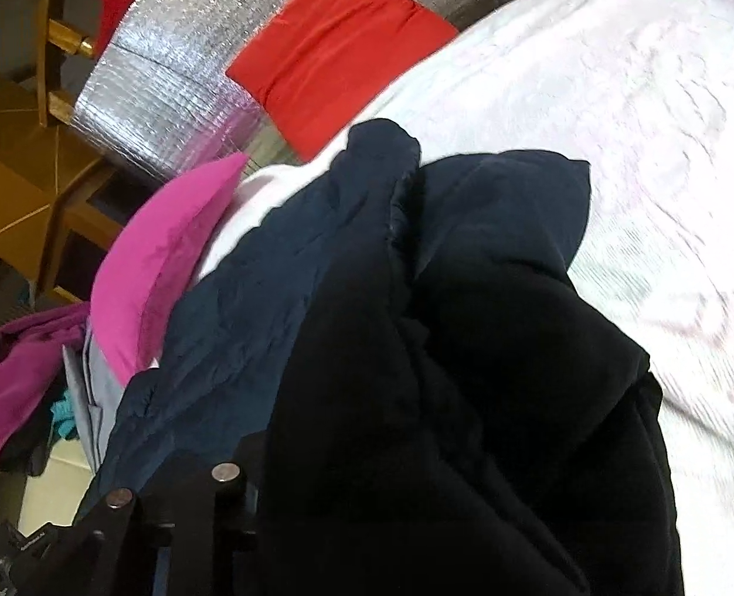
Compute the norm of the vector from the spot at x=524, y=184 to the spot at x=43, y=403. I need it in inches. 36.2 in
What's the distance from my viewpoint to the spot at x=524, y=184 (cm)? 15.6 cm
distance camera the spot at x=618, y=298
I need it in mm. 114 mm
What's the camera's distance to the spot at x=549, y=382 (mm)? 99 mm
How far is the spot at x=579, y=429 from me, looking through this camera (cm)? 8.8 cm
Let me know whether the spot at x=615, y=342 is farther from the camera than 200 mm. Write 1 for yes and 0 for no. 0
